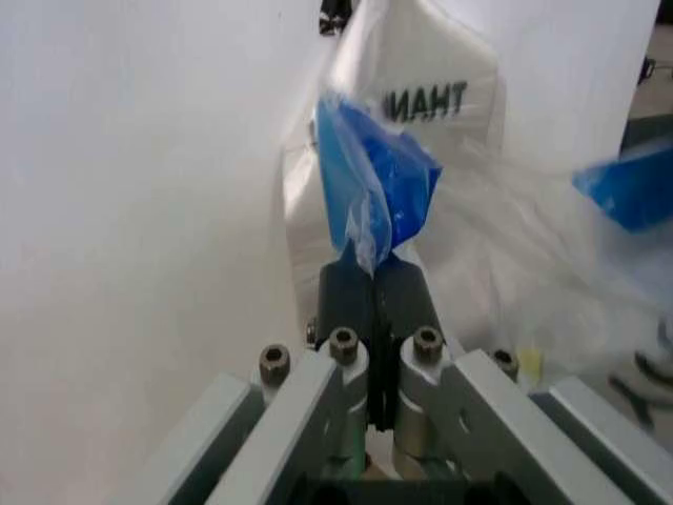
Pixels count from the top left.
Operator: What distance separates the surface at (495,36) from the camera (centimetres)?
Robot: 47.5 cm.
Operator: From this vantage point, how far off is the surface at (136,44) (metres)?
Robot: 0.343 m.
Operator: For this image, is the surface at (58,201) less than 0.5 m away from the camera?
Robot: Yes.
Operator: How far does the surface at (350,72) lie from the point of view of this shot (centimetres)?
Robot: 39.9 cm.
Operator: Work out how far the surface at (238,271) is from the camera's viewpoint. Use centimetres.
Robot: 47.9 cm.
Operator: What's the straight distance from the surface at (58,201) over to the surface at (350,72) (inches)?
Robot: 13.5 in.
